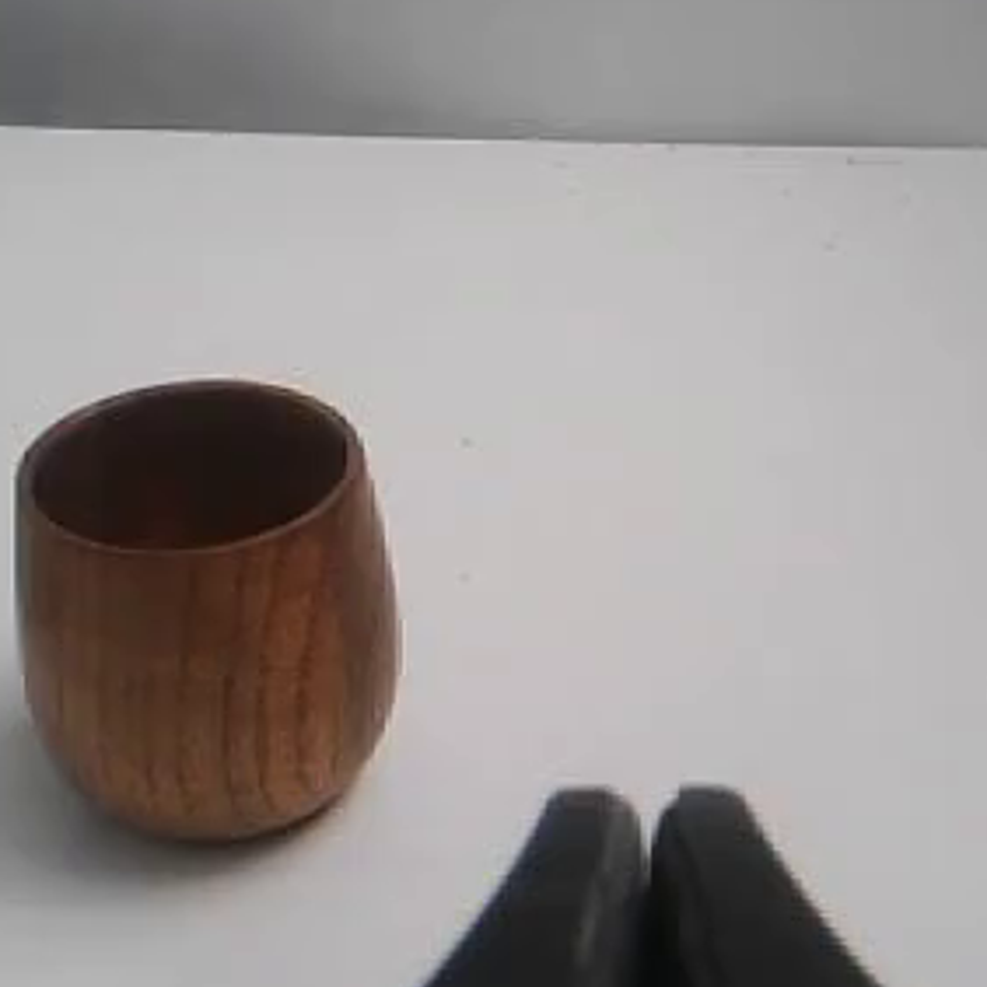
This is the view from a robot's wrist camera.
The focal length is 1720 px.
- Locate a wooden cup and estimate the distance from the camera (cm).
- (204,610), 32 cm
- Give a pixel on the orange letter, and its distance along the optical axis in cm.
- I can't find the orange letter in this picture.
